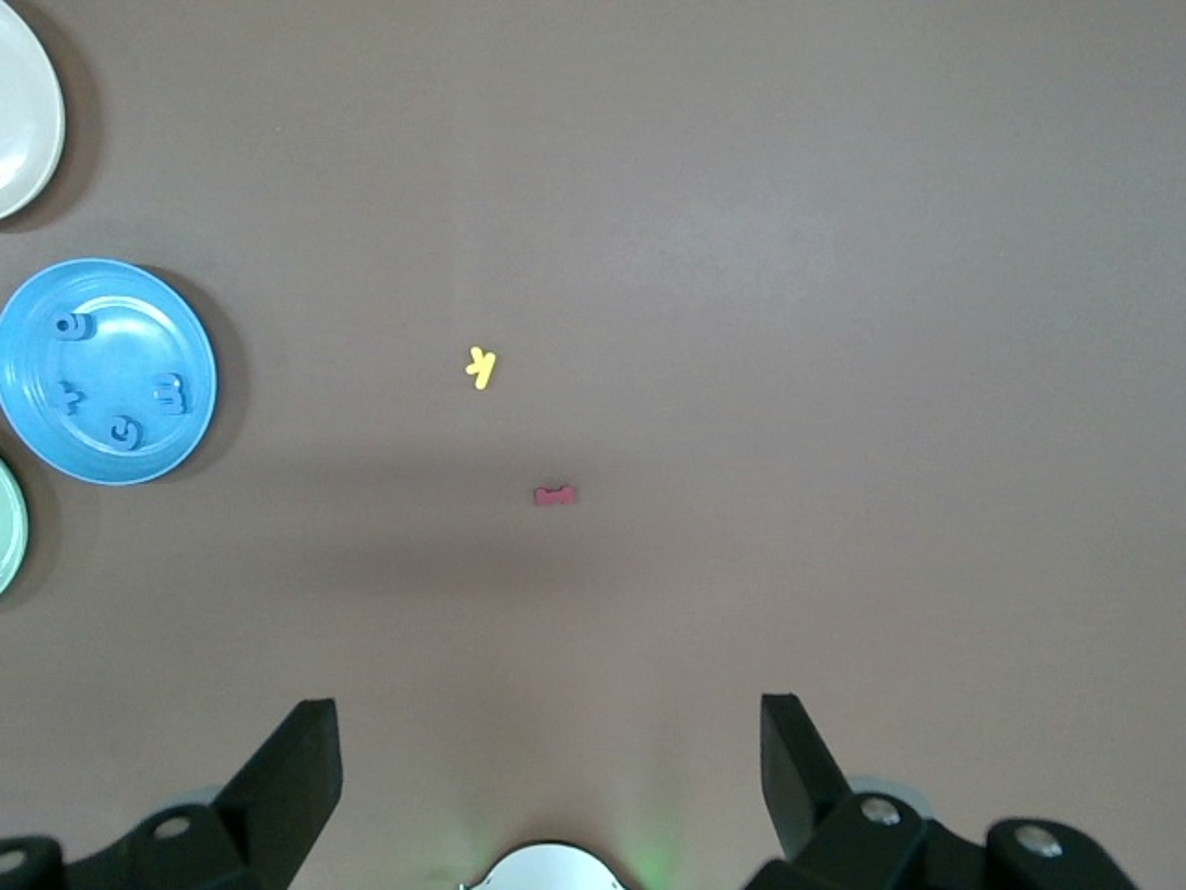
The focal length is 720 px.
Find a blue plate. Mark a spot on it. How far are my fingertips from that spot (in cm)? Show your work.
Where the fingertips would meet: pixel (549, 709), depth ~ 16.4 cm
Blue plate: pixel (108, 381), depth ~ 64.4 cm
Forward = object depth - fingertip depth = 64.4 - 16.4 = 48.0 cm
Right of the fingertips ~ -43.2 cm
Down from the fingertips ~ -12.1 cm
Straight-line distance = sqrt(forward**2 + right**2 + down**2) = sqrt(48.0**2 + (-43.2)**2 + (-12.1)**2) = 65.7 cm
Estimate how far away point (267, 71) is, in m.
0.60
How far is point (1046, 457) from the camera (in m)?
0.64
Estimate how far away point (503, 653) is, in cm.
68.3
